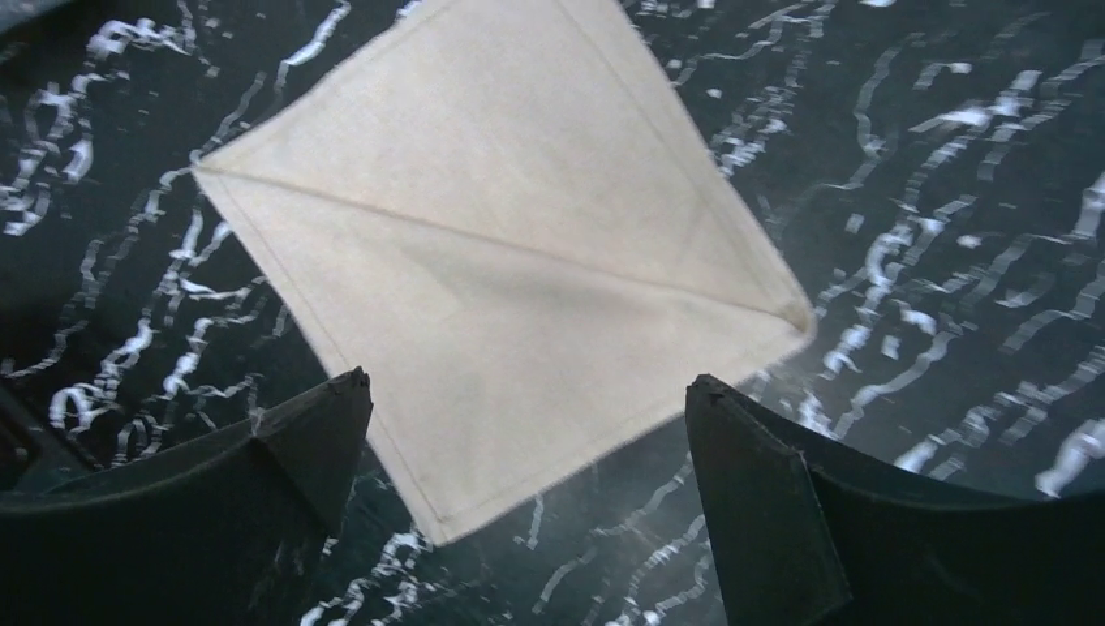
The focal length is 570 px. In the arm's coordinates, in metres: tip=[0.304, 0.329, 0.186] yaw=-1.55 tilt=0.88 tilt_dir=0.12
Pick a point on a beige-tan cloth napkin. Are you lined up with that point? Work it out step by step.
Beige-tan cloth napkin: at (493, 222)
Where the gripper would land if lowered vertically: (570, 350)
Error right in the picture ≈ -0.044 m
Error up in the picture ≈ 0.071 m
Picture right, in the arm's axes = (cos(yaw), sin(yaw)) = (cos(-1.55), sin(-1.55)) = (0.021, -1.000)
Picture up, in the arm's axes = (-sin(yaw), cos(yaw)) = (1.000, 0.021)
Move = error right × picture right + error up × picture up = -0.044 × (0.021, -1.000) + 0.071 × (1.000, 0.021) = (0.070, 0.045) m
Target = tip + move = (0.304, 0.329) + (0.070, 0.045) = (0.374, 0.374) m
Distance to move = √(0.070² + 0.045²) = 0.083 m
Lined up (within 0.02 m)? 0.083 ≥ 0.02, so no
